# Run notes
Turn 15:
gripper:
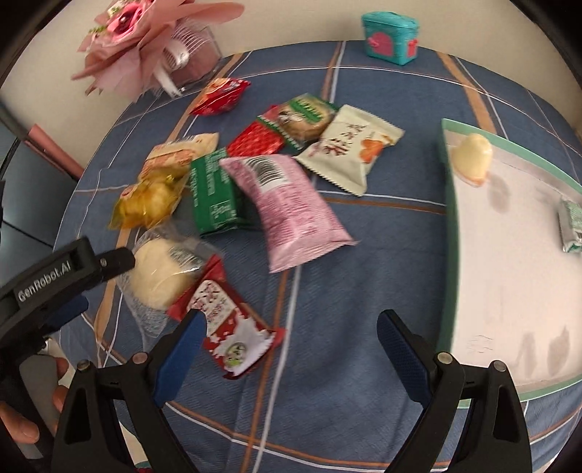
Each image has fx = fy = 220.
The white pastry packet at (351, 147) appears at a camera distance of 170 mm.
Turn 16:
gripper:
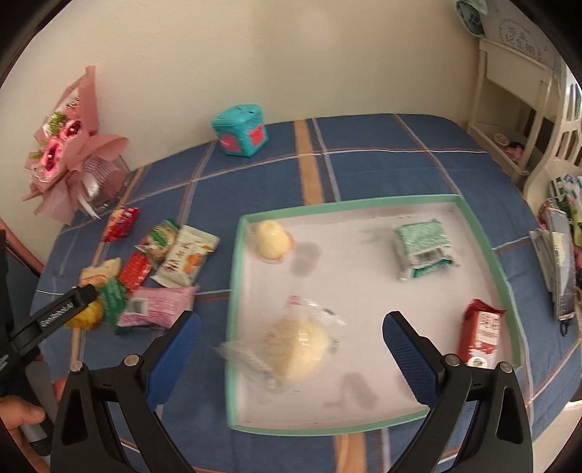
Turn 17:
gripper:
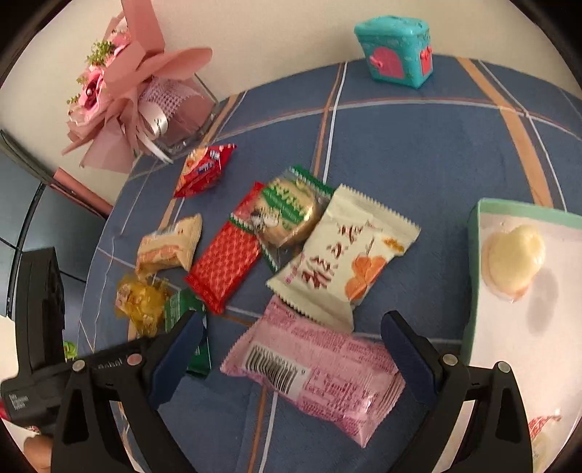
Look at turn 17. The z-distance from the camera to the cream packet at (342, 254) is 137 mm.
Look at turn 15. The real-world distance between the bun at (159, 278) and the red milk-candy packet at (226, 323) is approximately 61 mm.
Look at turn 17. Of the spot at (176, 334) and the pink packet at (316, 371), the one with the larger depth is the pink packet at (316, 371).
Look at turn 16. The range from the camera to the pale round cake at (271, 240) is 243 mm.
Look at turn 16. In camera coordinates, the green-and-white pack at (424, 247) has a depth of 206 mm.
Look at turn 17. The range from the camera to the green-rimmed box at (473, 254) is 101 mm.
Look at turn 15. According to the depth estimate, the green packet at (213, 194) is 175 mm from the camera.
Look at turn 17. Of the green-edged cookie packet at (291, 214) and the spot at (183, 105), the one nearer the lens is the green-edged cookie packet at (291, 214).
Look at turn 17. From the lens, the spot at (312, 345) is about 110 mm away.
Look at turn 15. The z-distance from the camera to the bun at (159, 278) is 146 mm.
